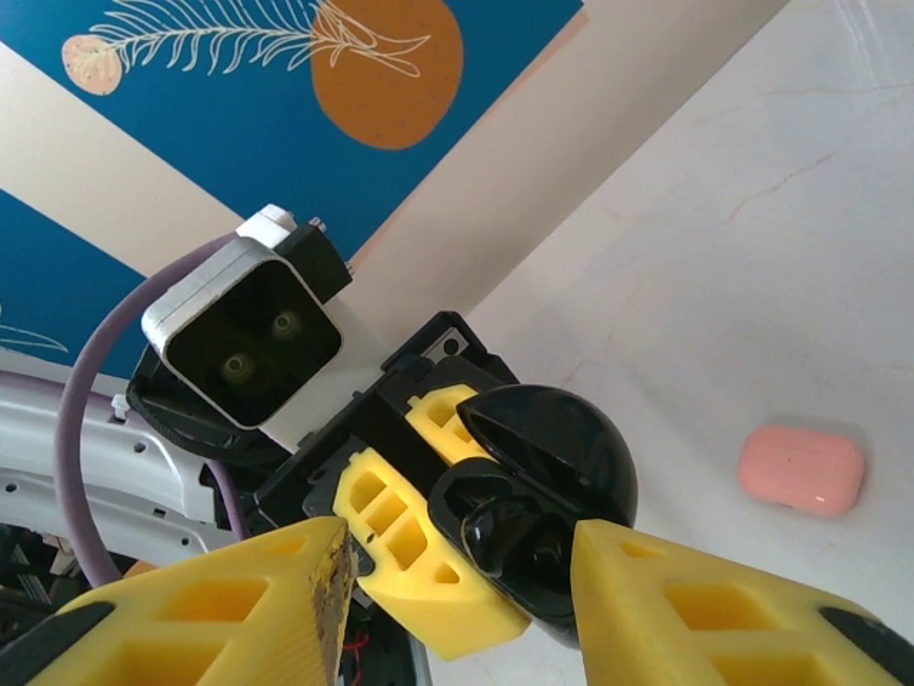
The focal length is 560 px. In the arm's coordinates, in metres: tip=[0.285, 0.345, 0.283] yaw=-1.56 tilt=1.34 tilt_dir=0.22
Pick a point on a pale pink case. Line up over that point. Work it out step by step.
Pale pink case: pixel (803, 469)
Spot straight below the gripper: (553, 592)
Gap right in the picture ~ 0.027 m
Gap up in the picture ~ 0.125 m
Picture right, in the arm's axes = (cos(yaw), sin(yaw)) = (cos(-1.56), sin(-1.56)) = (0.011, -1.000)
Picture up, in the arm's axes = (-sin(yaw), cos(yaw)) = (1.000, 0.011)
Move = gap right * picture right + gap up * picture up = 0.027 * (0.011, -1.000) + 0.125 * (1.000, 0.011) = (0.125, -0.026) m
New position = tip + move = (0.285, 0.345) + (0.125, -0.026) = (0.410, 0.319) m
Distance to move = sqrt(0.125**2 + (-0.026)**2) = 0.128 m
Lined up already (within 0.02 m)? 0.128 >= 0.02, so no
